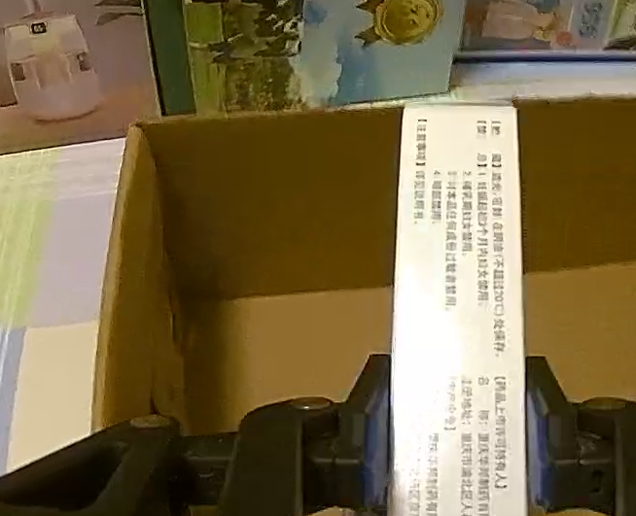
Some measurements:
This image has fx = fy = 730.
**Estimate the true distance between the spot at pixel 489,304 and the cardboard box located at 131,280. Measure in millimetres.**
155 mm

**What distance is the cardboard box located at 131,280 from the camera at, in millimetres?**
256 mm

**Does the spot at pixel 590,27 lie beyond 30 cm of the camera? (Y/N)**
Y

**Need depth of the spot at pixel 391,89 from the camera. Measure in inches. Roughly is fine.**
19 in

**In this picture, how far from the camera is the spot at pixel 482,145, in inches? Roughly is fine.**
6 in

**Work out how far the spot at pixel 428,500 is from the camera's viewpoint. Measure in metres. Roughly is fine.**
0.13 m

